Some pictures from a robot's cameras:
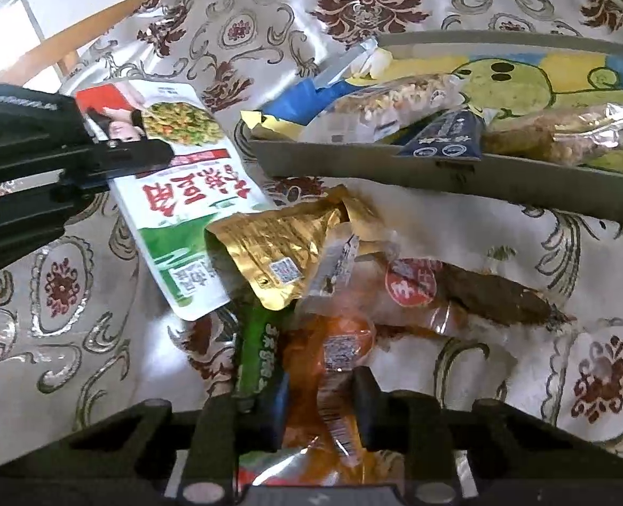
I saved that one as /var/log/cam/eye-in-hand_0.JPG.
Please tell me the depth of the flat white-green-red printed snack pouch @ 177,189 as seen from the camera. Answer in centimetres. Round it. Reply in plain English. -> Seen from the camera, the flat white-green-red printed snack pouch @ 177,189 lies at a depth of 19 centimeters.
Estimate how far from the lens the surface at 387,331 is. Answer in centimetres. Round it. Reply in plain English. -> The distance from the camera to the surface at 387,331 is 18 centimeters.
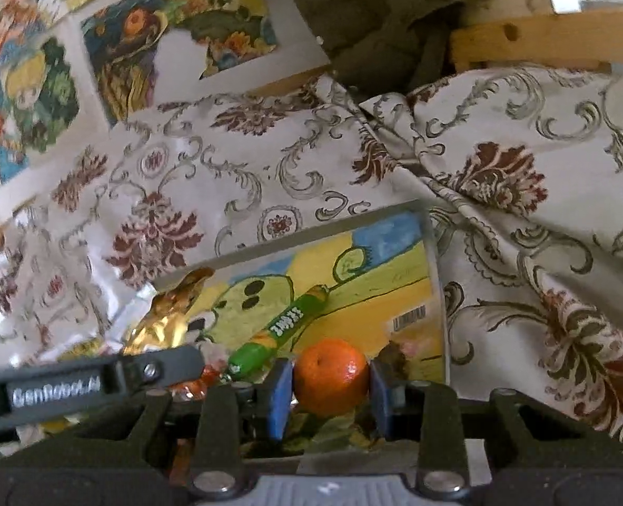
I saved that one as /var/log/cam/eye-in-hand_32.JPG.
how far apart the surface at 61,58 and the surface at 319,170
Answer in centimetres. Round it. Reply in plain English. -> Straight-line distance, the surface at 61,58 to the surface at 319,170: 92 centimeters.
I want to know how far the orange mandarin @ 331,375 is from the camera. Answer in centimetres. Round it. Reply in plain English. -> Relative to the camera, the orange mandarin @ 331,375 sits at a depth of 13 centimeters.
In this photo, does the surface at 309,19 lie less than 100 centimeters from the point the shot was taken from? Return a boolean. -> True
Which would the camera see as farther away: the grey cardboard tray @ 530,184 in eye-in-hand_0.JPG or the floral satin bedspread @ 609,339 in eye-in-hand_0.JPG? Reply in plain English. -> Comparing the floral satin bedspread @ 609,339 in eye-in-hand_0.JPG and the grey cardboard tray @ 530,184 in eye-in-hand_0.JPG, the more distant object is the grey cardboard tray.
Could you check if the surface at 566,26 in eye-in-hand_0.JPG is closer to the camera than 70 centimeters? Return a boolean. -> True
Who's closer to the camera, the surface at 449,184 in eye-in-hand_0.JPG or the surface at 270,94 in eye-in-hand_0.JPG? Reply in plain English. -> Between the surface at 449,184 in eye-in-hand_0.JPG and the surface at 270,94 in eye-in-hand_0.JPG, the one closer to the camera is the surface at 449,184 in eye-in-hand_0.JPG.
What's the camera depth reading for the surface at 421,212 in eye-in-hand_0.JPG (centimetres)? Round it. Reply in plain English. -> In camera coordinates, the surface at 421,212 in eye-in-hand_0.JPG has a depth of 22 centimeters.
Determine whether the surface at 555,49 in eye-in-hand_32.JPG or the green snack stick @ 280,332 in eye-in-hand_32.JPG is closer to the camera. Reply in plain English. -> Of the surface at 555,49 in eye-in-hand_32.JPG and the green snack stick @ 280,332 in eye-in-hand_32.JPG, the lower depth value goes to the green snack stick @ 280,332 in eye-in-hand_32.JPG.
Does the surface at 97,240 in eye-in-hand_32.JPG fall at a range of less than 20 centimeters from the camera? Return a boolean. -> False
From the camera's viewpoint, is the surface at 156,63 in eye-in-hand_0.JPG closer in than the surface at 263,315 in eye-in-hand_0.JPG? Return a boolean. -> False
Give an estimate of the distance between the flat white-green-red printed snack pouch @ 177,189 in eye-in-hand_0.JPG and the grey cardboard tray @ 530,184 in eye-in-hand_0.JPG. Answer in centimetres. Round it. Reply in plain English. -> The distance separating the flat white-green-red printed snack pouch @ 177,189 in eye-in-hand_0.JPG and the grey cardboard tray @ 530,184 in eye-in-hand_0.JPG is roughly 18 centimeters.
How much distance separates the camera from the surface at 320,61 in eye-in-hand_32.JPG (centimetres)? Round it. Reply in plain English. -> The range from the camera to the surface at 320,61 in eye-in-hand_32.JPG is 99 centimeters.
